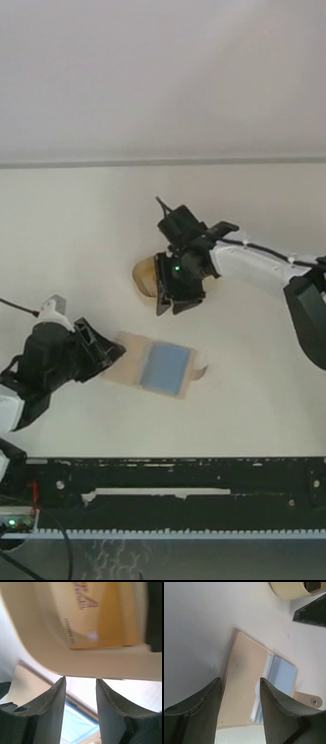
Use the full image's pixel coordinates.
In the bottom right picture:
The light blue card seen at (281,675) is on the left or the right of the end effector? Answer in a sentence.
The answer is right.
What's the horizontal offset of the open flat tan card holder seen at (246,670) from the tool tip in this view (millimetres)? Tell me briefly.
From here, 8 millimetres right.
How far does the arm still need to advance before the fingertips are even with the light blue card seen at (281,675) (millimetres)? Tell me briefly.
About 55 millimetres, forward only.
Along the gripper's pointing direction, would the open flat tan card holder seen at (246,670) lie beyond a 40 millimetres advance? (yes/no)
no
